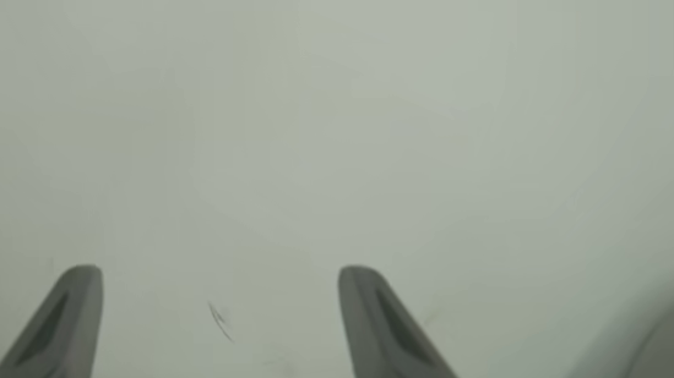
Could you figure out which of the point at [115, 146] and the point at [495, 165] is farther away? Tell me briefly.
The point at [495, 165].
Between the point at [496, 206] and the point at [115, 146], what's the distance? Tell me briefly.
Straight line: 43 cm.
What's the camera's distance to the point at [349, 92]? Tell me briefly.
It's roughly 63 cm from the lens.
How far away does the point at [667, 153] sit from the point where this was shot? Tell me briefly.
73 cm from the camera.
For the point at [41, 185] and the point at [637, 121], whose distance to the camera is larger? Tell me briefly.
The point at [637, 121], I'd say.
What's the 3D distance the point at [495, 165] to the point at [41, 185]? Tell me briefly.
I'd say 50 cm.
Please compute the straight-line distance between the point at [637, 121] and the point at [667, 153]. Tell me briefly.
approx 6 cm
